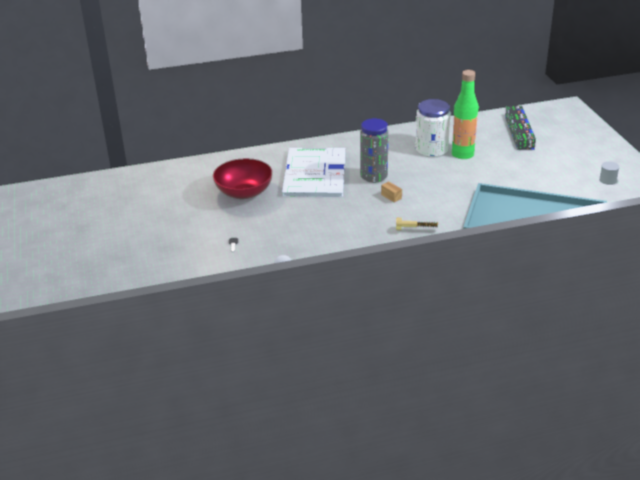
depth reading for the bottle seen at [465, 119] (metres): 2.34
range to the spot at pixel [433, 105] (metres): 2.37
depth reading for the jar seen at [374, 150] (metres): 2.26
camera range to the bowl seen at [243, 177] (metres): 2.34
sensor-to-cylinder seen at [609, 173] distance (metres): 2.27
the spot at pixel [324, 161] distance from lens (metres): 2.39
